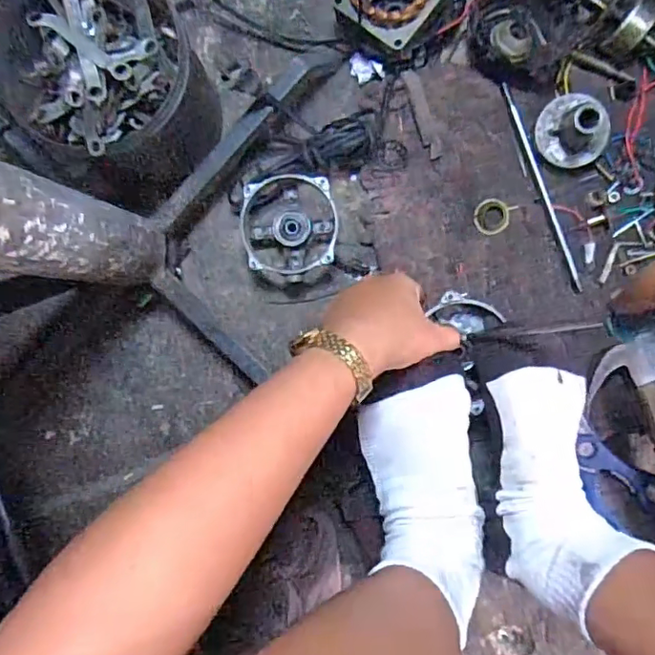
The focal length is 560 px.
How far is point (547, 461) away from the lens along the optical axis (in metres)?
0.415

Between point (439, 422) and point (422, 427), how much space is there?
0.014 meters

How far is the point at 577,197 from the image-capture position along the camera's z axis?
0.483 meters

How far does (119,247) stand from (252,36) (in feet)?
0.822

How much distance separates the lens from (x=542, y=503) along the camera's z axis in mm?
404

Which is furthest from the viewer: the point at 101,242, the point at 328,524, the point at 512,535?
the point at 328,524

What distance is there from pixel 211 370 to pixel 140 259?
0.438 feet

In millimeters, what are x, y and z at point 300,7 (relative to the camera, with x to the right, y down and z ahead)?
(-25, -295, 516)

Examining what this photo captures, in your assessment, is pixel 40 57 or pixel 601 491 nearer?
pixel 40 57

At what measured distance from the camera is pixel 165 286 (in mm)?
464

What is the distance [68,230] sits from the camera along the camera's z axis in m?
0.327

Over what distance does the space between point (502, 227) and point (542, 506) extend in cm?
23.1

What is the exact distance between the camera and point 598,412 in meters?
0.493

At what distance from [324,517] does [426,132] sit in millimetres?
344

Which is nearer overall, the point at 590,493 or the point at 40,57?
the point at 40,57

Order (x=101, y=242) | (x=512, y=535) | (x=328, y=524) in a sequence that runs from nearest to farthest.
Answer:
(x=101, y=242) → (x=512, y=535) → (x=328, y=524)

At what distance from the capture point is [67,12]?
383 millimetres

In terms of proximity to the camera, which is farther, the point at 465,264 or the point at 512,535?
the point at 465,264

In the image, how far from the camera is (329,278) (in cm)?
51.9

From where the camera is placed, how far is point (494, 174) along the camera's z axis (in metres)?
0.488

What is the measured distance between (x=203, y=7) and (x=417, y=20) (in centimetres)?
20.1

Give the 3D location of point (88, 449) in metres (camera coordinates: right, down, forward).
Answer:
(-0.231, 0.117, 0.539)

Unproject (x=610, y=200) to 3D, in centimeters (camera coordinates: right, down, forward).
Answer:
(24.3, -10.9, 48.0)
